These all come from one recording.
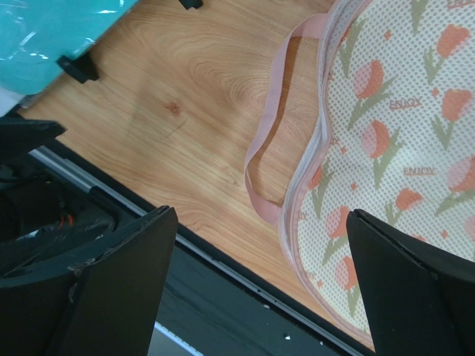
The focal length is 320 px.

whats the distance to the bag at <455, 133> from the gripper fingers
17 cm
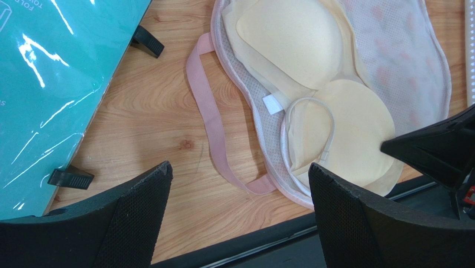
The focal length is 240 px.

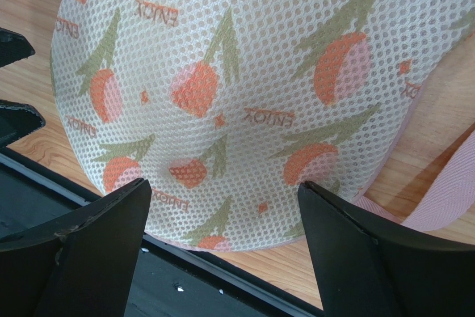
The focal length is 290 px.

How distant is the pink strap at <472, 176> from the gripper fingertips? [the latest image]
12 cm
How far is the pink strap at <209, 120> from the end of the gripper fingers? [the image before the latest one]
14 cm
